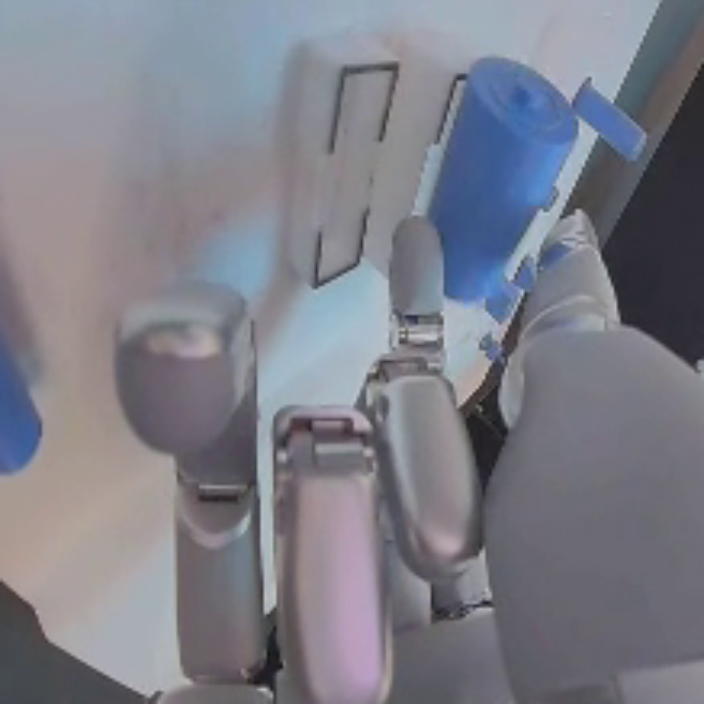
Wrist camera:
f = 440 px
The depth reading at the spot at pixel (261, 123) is 0.100 m.
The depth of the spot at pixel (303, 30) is 0.091 m.
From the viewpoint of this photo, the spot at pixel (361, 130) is 0.106 m away.
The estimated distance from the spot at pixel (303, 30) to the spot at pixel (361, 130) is 0.025 m.
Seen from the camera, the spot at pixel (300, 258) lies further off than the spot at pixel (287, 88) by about 0.031 m.
